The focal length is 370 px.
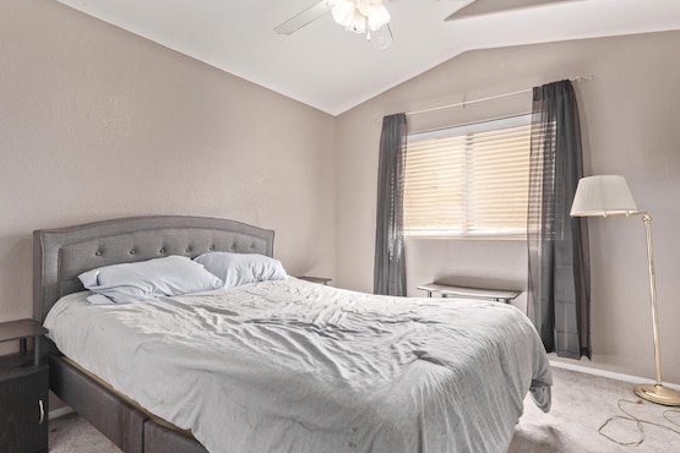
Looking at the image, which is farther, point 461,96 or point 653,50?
point 461,96

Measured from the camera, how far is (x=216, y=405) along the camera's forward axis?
3.86ft

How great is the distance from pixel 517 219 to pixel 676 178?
3.61ft

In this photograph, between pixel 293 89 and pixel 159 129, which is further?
pixel 293 89

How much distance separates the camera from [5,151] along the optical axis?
7.06ft

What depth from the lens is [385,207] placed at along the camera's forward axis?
4.08m

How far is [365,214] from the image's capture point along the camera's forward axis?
444 cm

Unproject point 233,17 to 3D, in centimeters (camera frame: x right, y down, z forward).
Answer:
(-79, -155, 275)

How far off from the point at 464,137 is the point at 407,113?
2.37 ft

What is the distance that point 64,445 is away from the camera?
2.00 meters

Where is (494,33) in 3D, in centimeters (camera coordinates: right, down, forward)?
(135, -169, 330)

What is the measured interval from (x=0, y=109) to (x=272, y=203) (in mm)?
2217

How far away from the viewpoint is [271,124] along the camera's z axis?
3857 mm

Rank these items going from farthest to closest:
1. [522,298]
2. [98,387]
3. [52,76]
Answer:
[522,298] > [52,76] > [98,387]

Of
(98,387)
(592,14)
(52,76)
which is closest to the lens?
(98,387)

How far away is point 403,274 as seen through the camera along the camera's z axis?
398cm

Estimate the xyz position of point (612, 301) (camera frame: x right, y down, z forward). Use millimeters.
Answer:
(2146, 594, 3011)

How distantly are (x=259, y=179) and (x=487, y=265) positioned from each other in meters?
2.36

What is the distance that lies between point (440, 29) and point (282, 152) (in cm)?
190

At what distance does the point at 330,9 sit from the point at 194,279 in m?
1.90

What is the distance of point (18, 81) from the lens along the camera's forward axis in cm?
221

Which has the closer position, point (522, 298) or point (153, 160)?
point (153, 160)

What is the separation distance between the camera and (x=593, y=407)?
252cm
